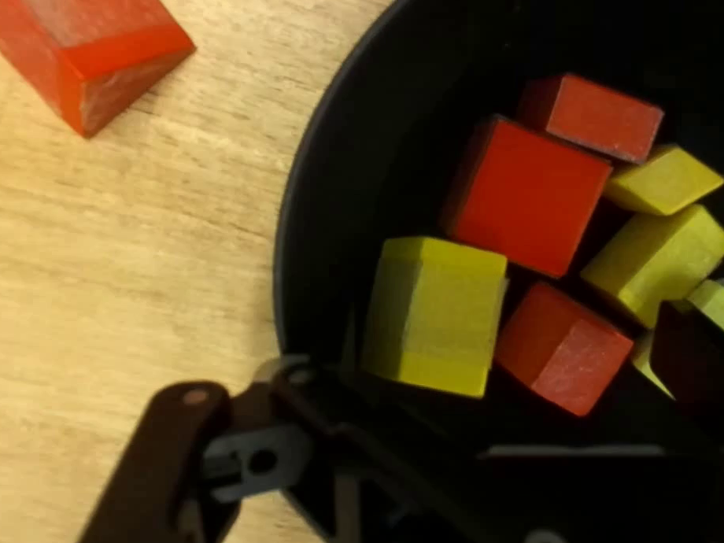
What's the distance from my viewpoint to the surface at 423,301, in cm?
approx. 14.9 centimetres

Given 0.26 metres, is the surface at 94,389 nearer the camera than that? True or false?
true

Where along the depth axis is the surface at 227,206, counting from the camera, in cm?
approx. 19.3 centimetres

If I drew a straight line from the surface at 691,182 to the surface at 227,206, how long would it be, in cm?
approx. 14.3 centimetres

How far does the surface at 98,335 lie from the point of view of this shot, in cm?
approx. 20.2 centimetres

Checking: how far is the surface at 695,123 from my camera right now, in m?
approx. 0.172 metres

